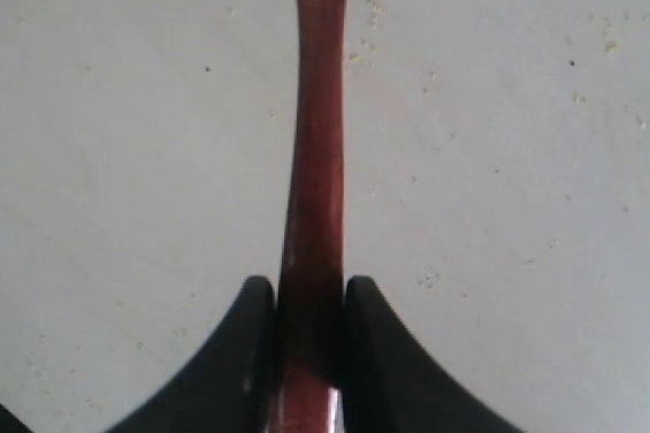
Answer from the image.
- Could you estimate how far the slim reddish-brown wooden spoon at (315, 136) is from the fingertips of the gripper in millimetres? Roughly is fine. Just the number.
= 40
